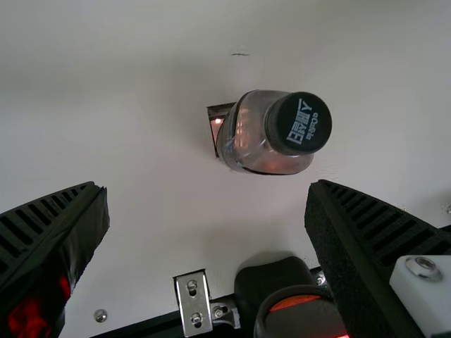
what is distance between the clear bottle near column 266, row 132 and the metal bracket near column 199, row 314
24.0cm
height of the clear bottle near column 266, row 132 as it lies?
16.4cm
